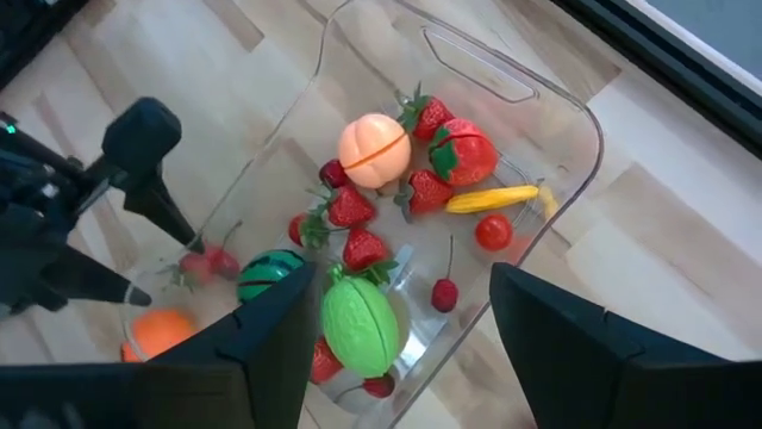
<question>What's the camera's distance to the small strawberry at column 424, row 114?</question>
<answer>283 mm.</answer>
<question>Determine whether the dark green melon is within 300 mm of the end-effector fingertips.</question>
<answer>Yes.</answer>
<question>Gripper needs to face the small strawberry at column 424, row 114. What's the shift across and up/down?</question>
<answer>Right 22 mm, then up 23 mm.</answer>
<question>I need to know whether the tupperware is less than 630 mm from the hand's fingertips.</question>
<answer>Yes.</answer>
